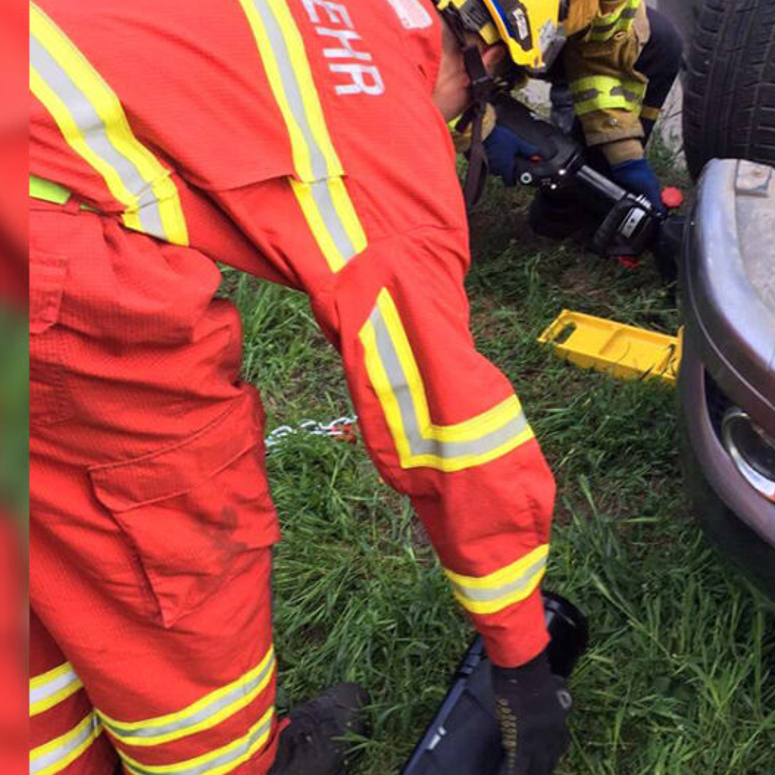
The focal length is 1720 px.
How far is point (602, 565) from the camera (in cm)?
274.6
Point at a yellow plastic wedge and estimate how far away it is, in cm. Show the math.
Location: (613, 347)
Edge pixels: (543, 333), (677, 363)
Apparent span = √((677 − 543)² + (363 − 333)²) = 137 px
Physical span ≈ 25.7 cm
Depth = focal length × physical span / apparent span = 1720 × 25.7 / 137 = 322.7 cm
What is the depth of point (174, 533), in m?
2.15
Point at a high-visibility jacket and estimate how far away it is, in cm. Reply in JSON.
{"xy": [293, 188], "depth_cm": 206.1}
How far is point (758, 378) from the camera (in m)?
2.21
